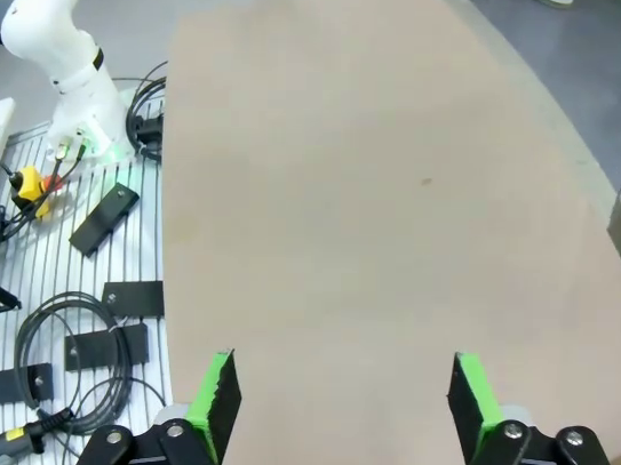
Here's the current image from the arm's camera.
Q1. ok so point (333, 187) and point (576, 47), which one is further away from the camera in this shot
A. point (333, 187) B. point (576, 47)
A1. B. point (576, 47)

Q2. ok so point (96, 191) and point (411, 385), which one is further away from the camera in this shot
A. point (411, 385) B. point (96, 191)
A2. B. point (96, 191)

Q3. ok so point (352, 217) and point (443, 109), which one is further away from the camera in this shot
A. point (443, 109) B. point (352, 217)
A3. A. point (443, 109)

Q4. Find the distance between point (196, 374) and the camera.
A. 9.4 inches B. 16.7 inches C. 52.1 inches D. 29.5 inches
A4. B. 16.7 inches

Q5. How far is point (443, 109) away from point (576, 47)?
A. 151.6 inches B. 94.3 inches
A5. B. 94.3 inches

